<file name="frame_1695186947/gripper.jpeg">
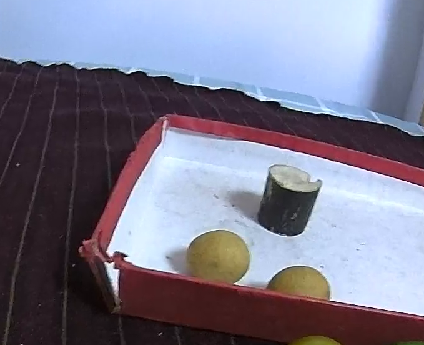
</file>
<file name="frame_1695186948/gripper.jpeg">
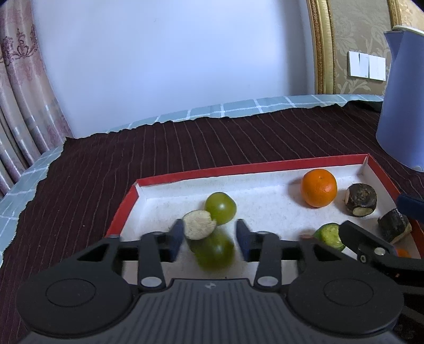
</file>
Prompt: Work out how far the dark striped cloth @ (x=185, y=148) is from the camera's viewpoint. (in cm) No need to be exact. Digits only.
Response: 36

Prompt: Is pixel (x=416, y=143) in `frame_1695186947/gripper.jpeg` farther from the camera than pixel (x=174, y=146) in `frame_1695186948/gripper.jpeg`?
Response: yes

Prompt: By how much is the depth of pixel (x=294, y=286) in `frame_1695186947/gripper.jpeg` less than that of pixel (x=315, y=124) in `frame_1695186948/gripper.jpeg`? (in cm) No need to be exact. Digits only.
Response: 14

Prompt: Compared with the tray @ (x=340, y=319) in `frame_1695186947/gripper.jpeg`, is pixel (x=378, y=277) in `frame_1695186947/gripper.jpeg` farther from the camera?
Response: yes

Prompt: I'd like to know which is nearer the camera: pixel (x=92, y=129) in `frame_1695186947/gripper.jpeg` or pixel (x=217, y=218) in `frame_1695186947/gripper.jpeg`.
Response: pixel (x=217, y=218) in `frame_1695186947/gripper.jpeg`

